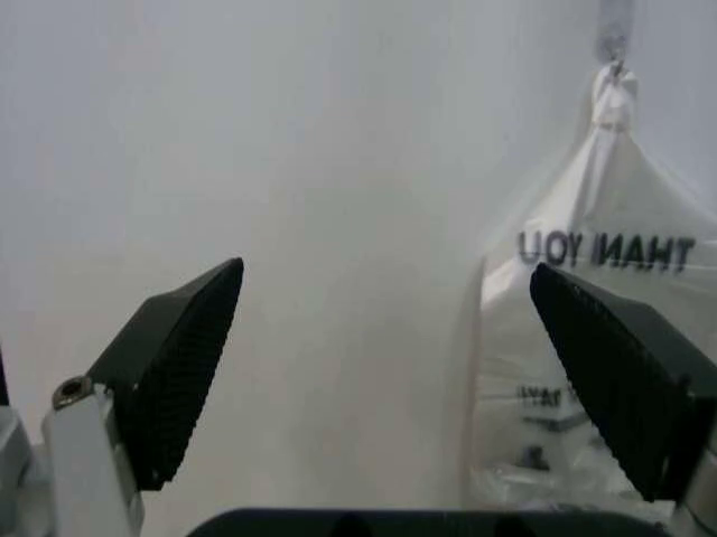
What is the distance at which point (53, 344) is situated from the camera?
48.9 cm

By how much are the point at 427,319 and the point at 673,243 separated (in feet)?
1.052

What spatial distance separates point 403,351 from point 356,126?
232 millimetres

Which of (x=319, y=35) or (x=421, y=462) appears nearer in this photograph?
(x=319, y=35)

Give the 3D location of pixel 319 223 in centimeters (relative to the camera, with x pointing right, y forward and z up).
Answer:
(-4.7, 47.1, 4.5)

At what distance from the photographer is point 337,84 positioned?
1.457 feet

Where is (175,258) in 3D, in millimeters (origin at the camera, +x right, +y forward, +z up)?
(-237, 474, 11)

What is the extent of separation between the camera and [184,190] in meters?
0.460

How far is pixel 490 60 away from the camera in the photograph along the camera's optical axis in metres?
0.444

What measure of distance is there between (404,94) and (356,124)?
0.214 feet

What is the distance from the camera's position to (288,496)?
1.748ft

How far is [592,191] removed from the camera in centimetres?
44.6

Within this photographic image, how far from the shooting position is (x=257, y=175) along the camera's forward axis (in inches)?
18.09

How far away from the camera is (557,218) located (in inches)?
17.46

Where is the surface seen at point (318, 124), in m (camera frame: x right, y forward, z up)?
(-0.047, 0.452, 0.135)

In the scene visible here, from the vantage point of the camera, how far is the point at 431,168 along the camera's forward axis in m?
0.463

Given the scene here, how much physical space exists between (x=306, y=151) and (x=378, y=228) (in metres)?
0.117

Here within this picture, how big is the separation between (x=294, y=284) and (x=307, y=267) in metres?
0.025

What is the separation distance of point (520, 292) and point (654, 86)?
258 mm
